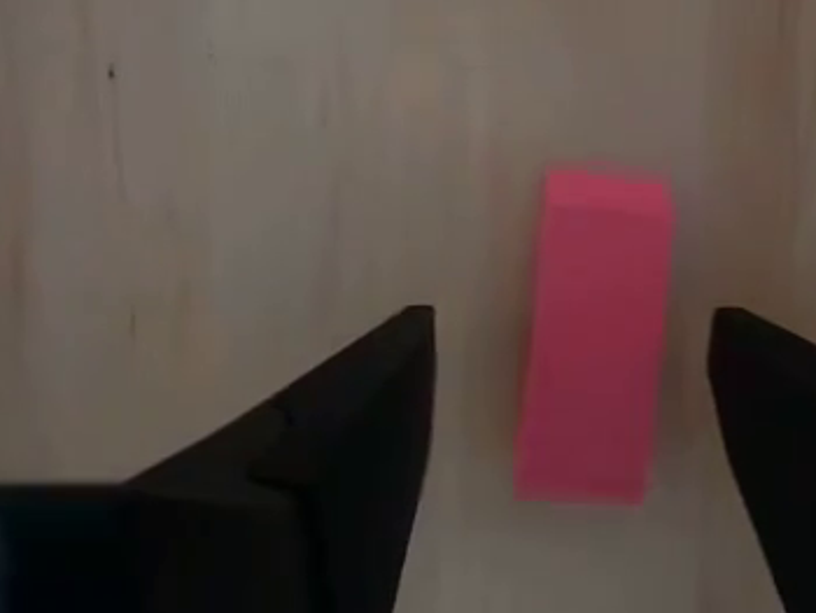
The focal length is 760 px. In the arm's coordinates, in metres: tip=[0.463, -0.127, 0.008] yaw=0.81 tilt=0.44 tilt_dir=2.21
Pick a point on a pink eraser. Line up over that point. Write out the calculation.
Pink eraser: pixel (598, 334)
Spot straight below the gripper: (586, 349)
Gap right in the picture ≈ 0.001 m
Gap up in the picture ≈ 0.003 m
Picture right, in the arm's axes = (cos(yaw), sin(yaw)) = (cos(0.81), sin(0.81)) = (0.689, 0.724)
Picture up, in the arm's axes = (-sin(yaw), cos(yaw)) = (-0.724, 0.689)
Move = gap right × picture right + gap up × picture up = 0.001 × (0.689, 0.724) + 0.003 × (-0.724, 0.689) = (-0.001, 0.003) m
Target = tip + move = (0.463, -0.127) + (-0.001, 0.003) = (0.462, -0.124) m
Length of the move = √((-0.001)² + 0.003²) = 0.003 m
Lined up to begin with (within 0.02 m)? 0.003 < 0.02, so yes
